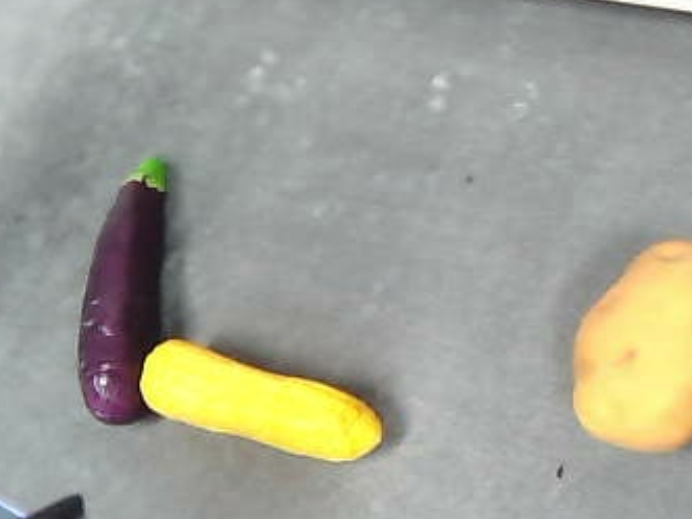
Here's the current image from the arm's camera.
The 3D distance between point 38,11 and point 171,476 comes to 390 mm.
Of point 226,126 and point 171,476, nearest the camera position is point 171,476.
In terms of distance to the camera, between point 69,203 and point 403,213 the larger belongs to point 69,203.
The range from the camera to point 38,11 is 716 mm.
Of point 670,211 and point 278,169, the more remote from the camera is point 278,169.
